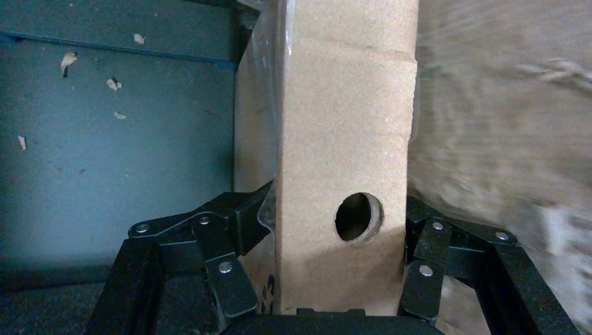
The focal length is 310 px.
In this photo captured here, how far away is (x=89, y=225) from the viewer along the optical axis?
0.256 meters

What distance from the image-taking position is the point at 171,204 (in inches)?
10.82

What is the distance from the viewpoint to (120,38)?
0.778ft

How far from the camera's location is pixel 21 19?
216mm

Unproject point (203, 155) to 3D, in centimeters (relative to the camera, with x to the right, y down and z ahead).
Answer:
(-8.7, -1.4, 27.9)

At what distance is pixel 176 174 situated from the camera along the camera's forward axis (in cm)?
27.4

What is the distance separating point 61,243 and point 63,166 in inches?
2.54

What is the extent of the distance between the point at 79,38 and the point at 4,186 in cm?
12.9

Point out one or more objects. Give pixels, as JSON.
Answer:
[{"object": "cardboard box", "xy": [343, 160]}]

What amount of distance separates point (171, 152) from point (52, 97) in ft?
0.315

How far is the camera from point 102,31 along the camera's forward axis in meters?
0.232

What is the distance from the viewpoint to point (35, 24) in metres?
0.219

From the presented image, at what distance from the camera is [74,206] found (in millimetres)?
251

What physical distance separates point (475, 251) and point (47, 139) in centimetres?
29.8

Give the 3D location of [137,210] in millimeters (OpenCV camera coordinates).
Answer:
(-142, 35, 267)
